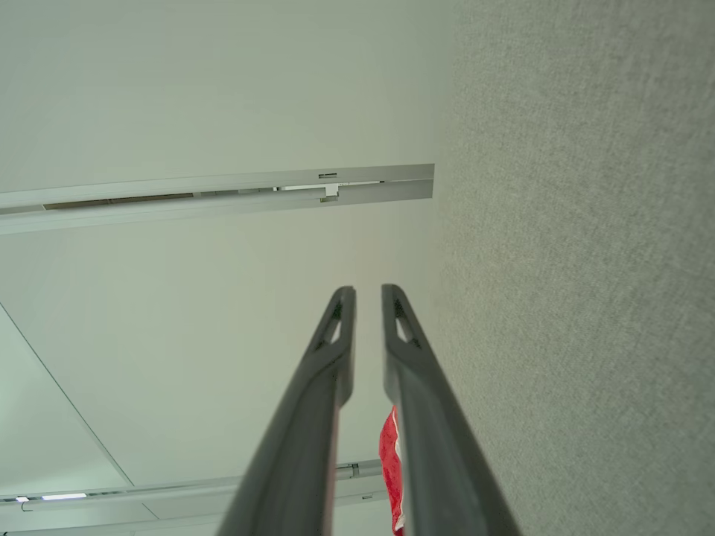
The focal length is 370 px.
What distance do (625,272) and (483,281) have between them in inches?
5.45

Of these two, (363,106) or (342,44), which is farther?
(363,106)

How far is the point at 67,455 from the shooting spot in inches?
41.17

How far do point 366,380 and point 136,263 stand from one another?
646mm

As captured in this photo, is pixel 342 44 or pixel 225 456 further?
pixel 225 456

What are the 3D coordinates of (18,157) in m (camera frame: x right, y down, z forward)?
(-0.629, -0.205, 0.653)

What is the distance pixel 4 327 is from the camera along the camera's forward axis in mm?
789

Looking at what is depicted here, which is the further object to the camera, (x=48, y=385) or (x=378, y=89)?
(x=48, y=385)

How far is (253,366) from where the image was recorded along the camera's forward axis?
99.2 cm

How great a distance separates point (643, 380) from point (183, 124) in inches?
28.57

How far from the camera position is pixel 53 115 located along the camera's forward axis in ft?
2.035

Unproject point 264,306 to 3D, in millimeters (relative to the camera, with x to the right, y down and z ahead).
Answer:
(-226, 93, 888)

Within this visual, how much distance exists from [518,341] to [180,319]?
842 mm

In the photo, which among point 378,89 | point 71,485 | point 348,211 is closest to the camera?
point 378,89

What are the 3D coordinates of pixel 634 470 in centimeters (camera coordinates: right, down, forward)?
(11.9, 8.8, 15.4)

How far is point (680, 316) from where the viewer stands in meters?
0.129

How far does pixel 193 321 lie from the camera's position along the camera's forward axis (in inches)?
35.15

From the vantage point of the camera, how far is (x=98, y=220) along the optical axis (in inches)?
28.79

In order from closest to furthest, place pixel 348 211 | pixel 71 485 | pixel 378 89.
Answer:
pixel 378 89
pixel 348 211
pixel 71 485

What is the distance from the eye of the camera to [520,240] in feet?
0.755

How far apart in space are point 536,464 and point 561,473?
25mm

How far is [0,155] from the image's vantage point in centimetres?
64.7

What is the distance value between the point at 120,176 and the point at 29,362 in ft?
1.785
